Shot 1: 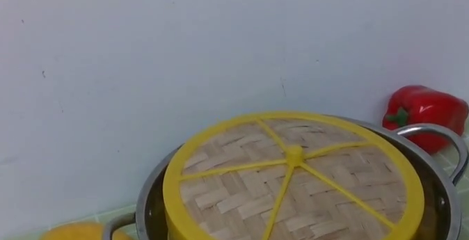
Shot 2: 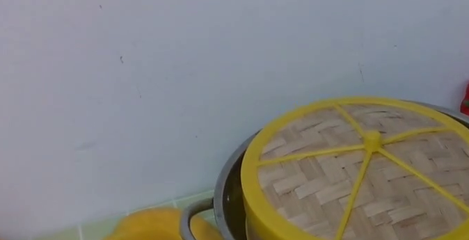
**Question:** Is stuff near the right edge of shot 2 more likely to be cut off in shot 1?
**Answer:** No.

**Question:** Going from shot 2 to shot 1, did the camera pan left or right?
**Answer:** Right.

